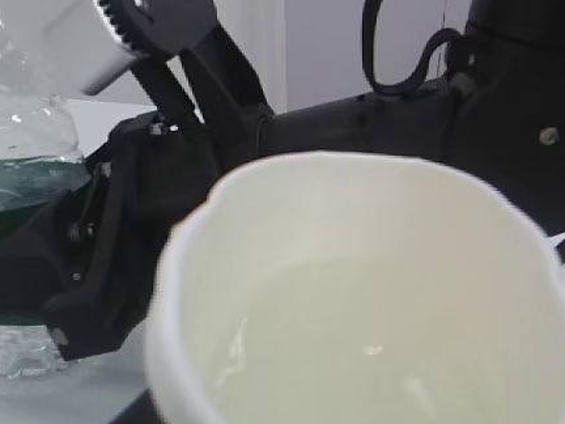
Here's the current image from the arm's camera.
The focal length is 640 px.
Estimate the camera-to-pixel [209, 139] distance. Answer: About 21.9 cm
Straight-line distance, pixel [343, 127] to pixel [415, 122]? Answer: About 2.5 cm
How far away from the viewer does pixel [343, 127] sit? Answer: About 22.8 cm
